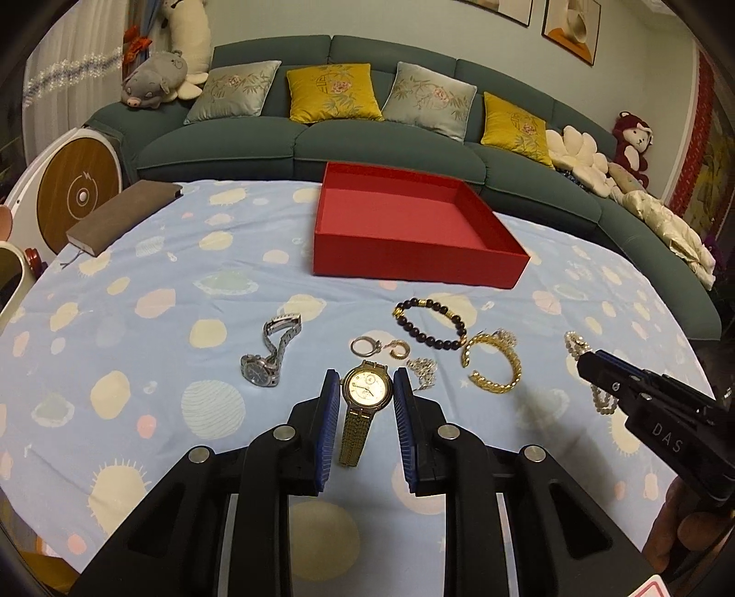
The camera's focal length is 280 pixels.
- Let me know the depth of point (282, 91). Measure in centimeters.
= 104.9
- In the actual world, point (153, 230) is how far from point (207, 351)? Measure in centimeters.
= 25.7
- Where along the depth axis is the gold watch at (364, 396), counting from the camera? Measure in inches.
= 4.0
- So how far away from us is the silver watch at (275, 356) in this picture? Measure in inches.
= 8.1
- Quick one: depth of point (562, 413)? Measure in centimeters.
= 20.1
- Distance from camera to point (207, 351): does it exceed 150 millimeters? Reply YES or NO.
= YES
